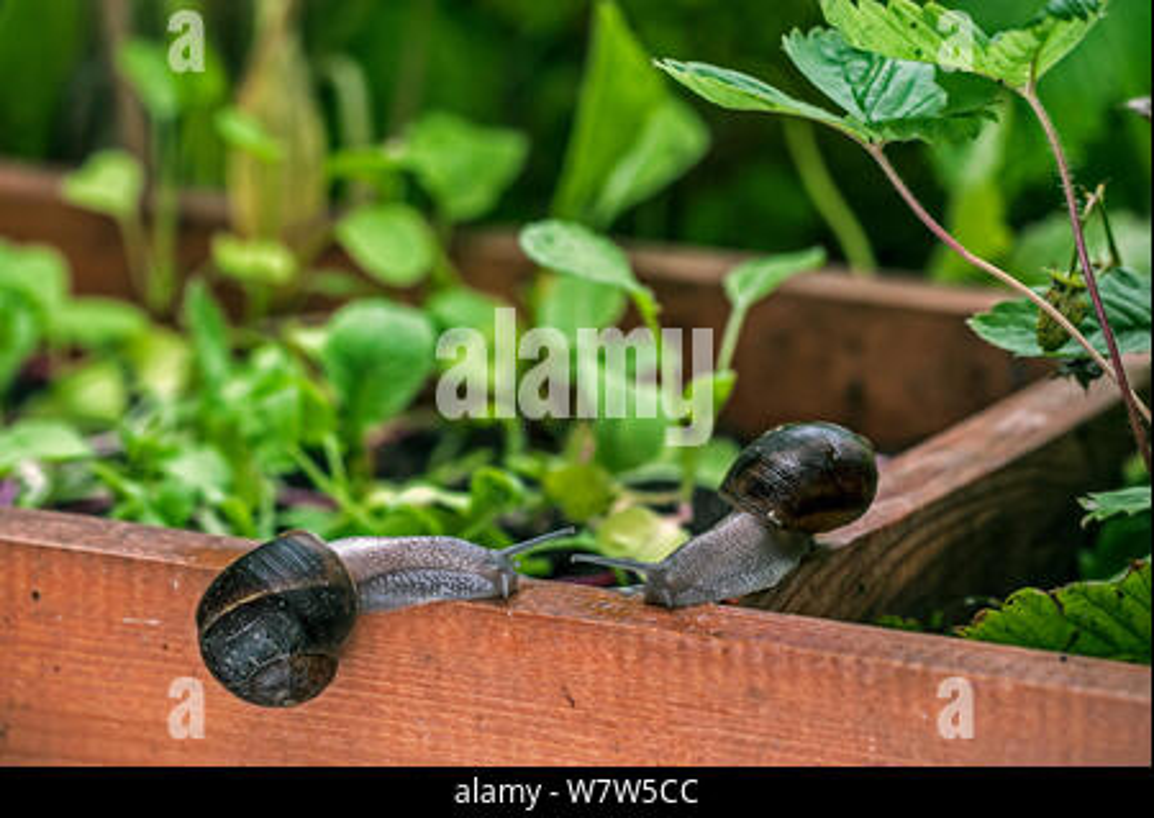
- Give me the direct distance from the snail shell seen at column 278, row 621 to the green leaf seen at column 747, row 93.
- I'd say 12.4cm.
- Let's figure out how wide the snail shell seen at column 278, row 621 is.
- Probably around 3.1cm.
- Distance between the thin green stalk seen at column 165, row 224 and the plant stem seen at column 829, row 196 please
- They're about 19.8cm apart.
